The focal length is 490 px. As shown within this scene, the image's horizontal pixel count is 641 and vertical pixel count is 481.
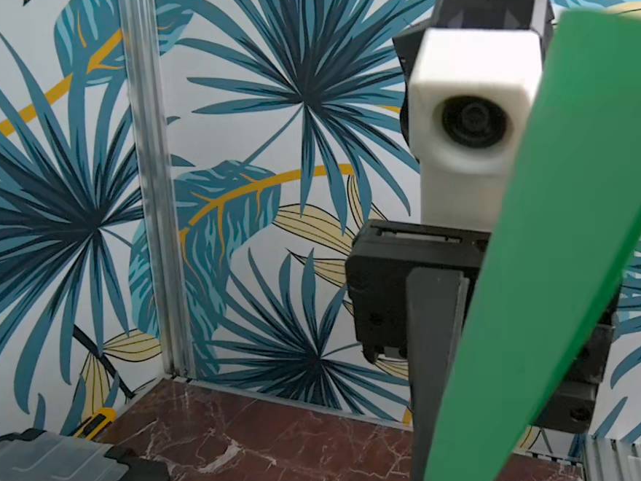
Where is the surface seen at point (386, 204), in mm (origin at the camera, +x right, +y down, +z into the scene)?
(105, -51, 738)

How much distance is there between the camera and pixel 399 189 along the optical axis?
72.3cm

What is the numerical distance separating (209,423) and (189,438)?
0.037 meters

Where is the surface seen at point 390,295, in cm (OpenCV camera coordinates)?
(2.8, 2.0, 18.6)

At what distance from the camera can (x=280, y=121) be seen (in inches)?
30.24

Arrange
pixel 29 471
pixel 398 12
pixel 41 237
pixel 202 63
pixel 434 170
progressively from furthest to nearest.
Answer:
pixel 202 63 > pixel 41 237 > pixel 398 12 > pixel 29 471 > pixel 434 170

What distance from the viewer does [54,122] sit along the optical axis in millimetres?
729

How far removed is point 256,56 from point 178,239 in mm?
330

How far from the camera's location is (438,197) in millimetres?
168

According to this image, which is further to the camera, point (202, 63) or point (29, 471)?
point (202, 63)

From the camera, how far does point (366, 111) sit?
2.316 feet

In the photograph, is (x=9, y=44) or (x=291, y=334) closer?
(x=9, y=44)

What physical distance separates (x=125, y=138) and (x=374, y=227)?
2.373 feet

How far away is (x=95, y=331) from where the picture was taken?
32.70 inches

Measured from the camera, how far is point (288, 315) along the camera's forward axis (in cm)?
87.6

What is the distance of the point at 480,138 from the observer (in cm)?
12.8

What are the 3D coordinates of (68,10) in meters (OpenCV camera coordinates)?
(-0.311, -0.277, 0.726)

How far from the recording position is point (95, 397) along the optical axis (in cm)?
84.5

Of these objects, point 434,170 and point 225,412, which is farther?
point 225,412

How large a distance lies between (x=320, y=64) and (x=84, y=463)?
0.519 meters

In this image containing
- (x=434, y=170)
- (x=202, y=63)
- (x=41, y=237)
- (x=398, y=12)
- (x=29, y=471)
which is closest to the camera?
(x=434, y=170)

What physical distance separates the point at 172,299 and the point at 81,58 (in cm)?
38.1

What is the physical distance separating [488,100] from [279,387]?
87.3cm
